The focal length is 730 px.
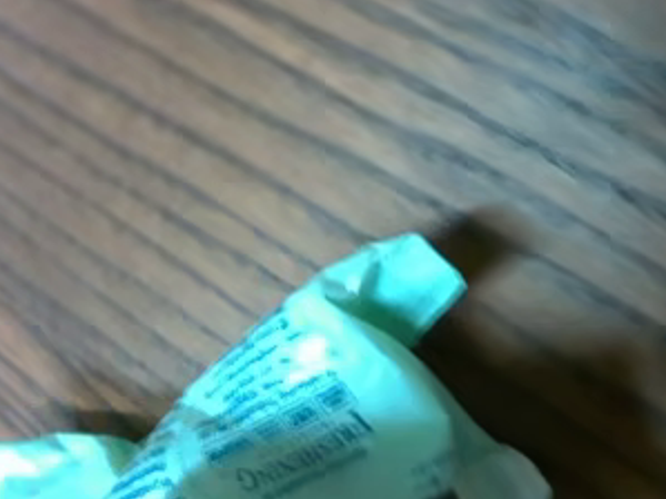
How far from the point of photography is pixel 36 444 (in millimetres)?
167

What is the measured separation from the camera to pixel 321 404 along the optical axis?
0.339 ft

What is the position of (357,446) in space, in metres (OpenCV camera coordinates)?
(0.004, 0.027, 0.100)

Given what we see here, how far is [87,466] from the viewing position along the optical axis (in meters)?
0.159

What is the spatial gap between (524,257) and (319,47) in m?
0.048

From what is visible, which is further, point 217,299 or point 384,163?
point 217,299

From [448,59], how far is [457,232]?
27mm

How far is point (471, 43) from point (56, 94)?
0.084 meters

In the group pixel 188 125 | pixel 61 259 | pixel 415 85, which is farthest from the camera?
pixel 61 259

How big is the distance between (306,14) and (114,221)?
58 mm

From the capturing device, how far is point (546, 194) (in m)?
0.109

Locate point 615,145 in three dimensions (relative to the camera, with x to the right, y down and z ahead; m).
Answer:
(0.042, -0.015, 0.102)

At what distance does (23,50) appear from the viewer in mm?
154

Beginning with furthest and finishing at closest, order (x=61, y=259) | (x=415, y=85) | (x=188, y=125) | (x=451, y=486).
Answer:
(x=61, y=259) > (x=188, y=125) > (x=415, y=85) > (x=451, y=486)

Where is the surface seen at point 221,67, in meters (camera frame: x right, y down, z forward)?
(-0.018, -0.031, 0.133)

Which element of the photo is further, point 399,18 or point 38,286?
point 38,286

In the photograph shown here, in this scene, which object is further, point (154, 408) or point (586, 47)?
point (154, 408)

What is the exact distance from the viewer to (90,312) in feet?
0.528

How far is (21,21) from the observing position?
152 millimetres

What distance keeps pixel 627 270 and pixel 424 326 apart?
33mm

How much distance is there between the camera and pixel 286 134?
12.9cm

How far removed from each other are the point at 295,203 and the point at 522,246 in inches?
1.63

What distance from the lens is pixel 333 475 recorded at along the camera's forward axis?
10.0 cm
